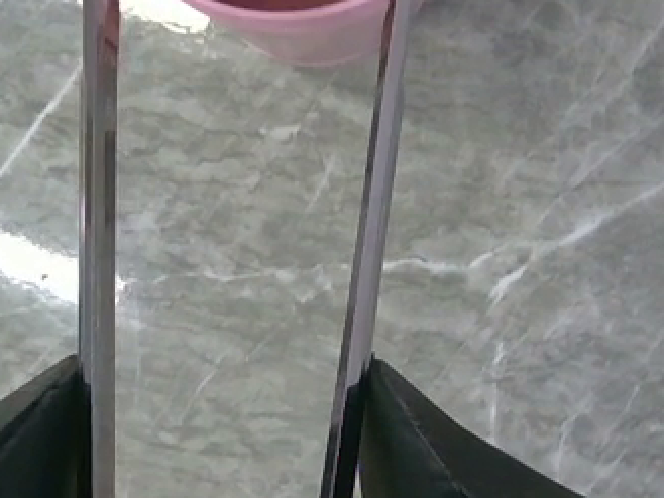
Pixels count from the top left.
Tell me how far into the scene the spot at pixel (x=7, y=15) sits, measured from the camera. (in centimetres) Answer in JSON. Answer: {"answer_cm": 35.9}
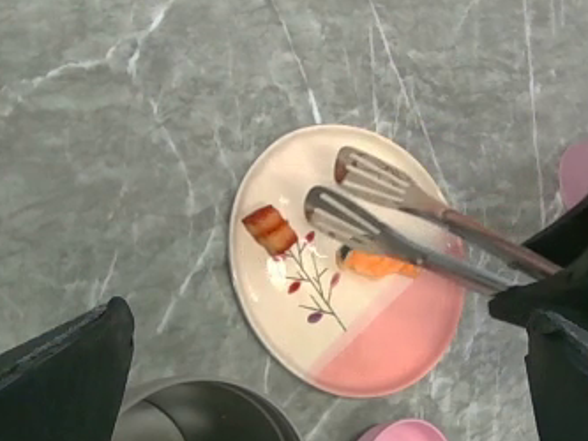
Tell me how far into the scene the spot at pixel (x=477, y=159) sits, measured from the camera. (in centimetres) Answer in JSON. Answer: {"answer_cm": 63.0}
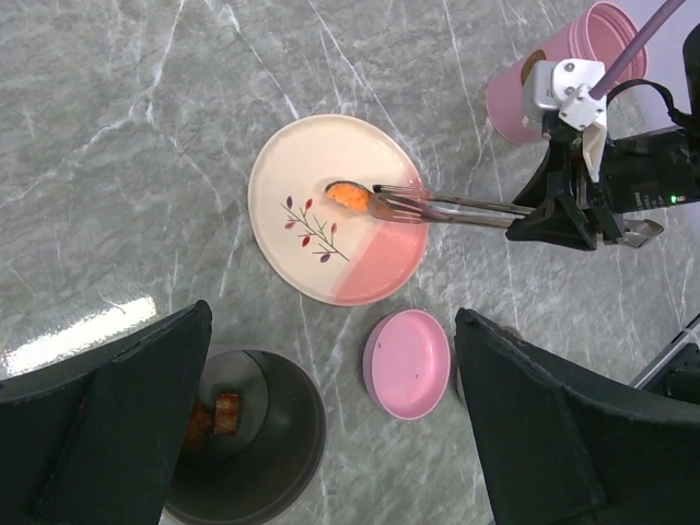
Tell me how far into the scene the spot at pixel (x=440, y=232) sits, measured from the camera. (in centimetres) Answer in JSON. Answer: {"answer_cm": 52.3}
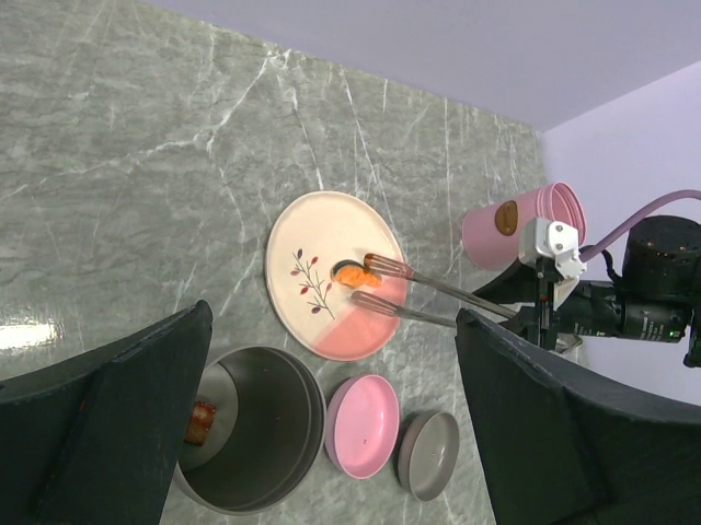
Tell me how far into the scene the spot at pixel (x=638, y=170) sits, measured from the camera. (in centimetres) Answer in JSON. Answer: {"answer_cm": 87.2}
